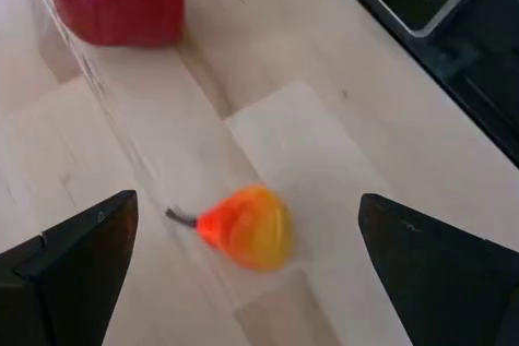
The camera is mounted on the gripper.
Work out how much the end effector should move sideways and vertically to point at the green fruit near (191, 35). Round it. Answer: This image doesn't seem to have a green fruit in it.
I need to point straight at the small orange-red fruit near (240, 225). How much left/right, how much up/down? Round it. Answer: 0.00 meters left, 0.01 meters down
